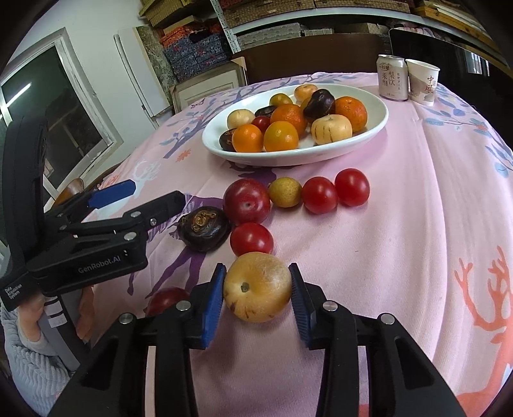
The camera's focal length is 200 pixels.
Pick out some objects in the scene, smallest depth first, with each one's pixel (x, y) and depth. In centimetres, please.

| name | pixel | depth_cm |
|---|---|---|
| red cherry tomato | [163, 299] | 10.3 |
| red cherry tomato | [246, 237] | 13.1 |
| red cherry tomato | [352, 186] | 13.6 |
| red cherry tomato | [319, 195] | 13.8 |
| red cherry tomato | [246, 200] | 14.6 |
| white oval plate | [306, 153] | 15.5 |
| red cherry tomato | [262, 123] | 22.7 |

